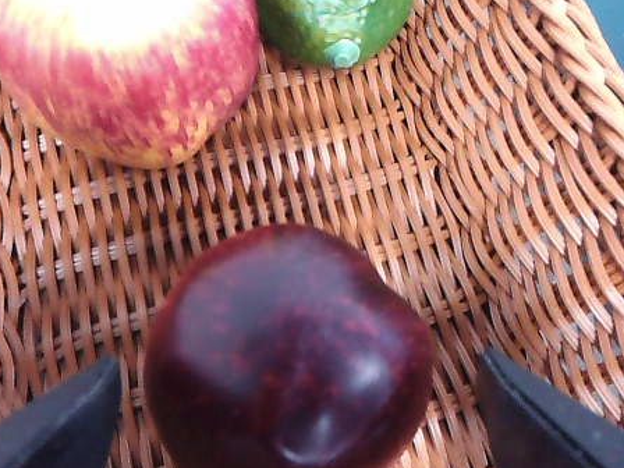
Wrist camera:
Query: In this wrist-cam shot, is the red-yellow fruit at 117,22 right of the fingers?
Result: No
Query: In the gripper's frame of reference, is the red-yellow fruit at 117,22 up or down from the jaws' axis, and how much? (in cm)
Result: 6.2 cm up
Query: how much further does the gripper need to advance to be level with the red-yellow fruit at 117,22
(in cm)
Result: About 4.3 cm
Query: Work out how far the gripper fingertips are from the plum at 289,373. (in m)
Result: About 0.009 m
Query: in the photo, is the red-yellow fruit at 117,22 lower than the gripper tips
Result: No
